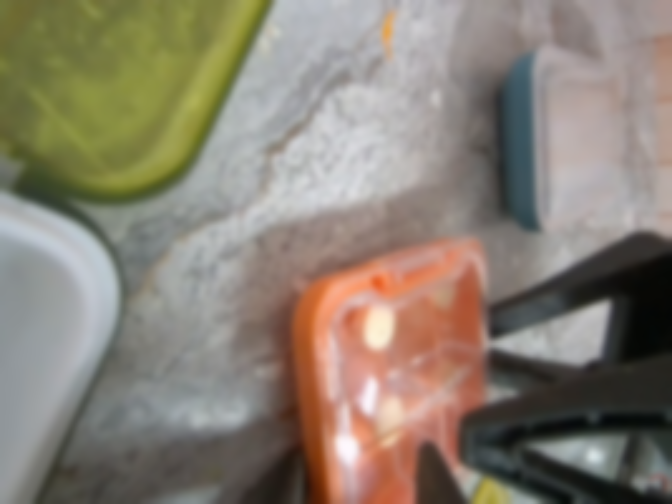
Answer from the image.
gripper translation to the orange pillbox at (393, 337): Right 0.01 m, up 0.02 m, forward 0.02 m.
